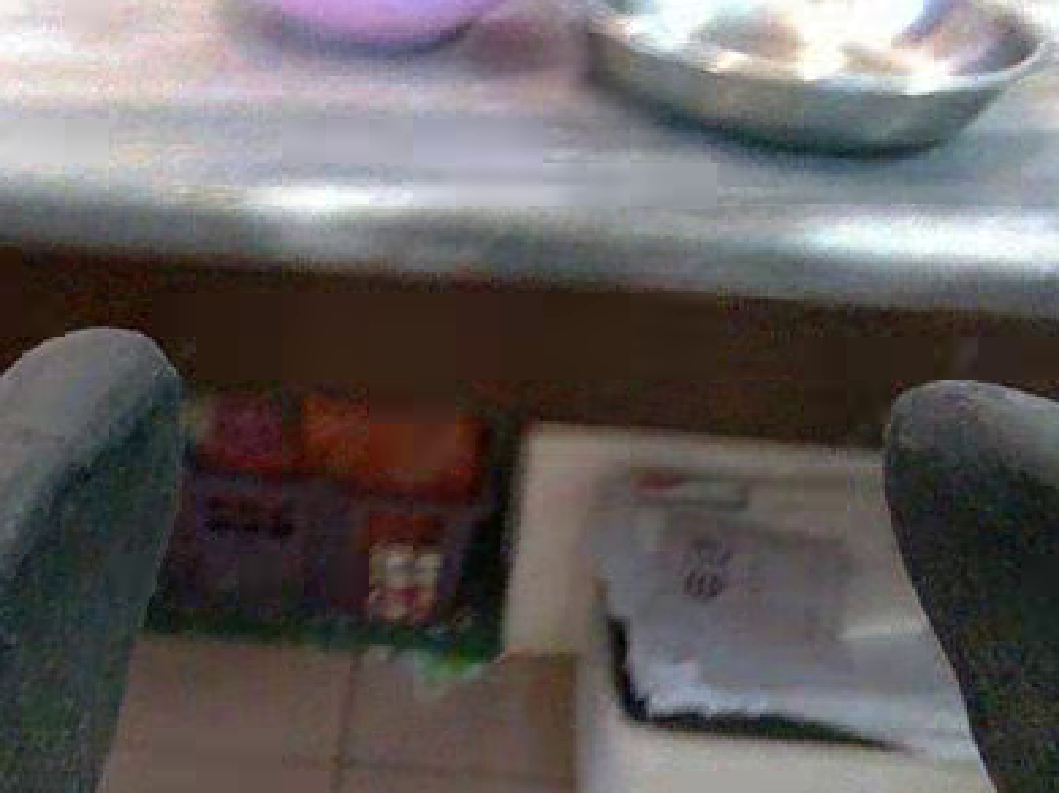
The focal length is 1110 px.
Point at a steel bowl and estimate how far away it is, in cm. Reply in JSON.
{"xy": [786, 44], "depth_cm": 38.7}
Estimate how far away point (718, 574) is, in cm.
80.4
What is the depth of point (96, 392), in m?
0.083
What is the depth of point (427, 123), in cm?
31.9
